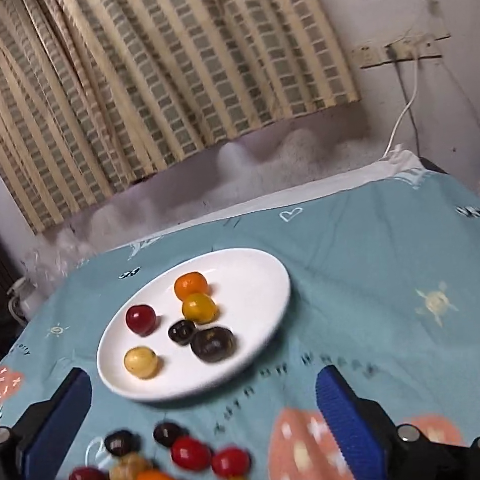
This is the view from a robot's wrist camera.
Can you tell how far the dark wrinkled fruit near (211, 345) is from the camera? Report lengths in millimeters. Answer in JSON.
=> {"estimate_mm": 313}
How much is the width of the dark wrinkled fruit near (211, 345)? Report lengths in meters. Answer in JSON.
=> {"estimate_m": 0.045}
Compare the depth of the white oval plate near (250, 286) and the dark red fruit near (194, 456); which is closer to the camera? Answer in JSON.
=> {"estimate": "dark red fruit"}
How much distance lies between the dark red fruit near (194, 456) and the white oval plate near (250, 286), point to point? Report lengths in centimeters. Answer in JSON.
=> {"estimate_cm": 23.5}
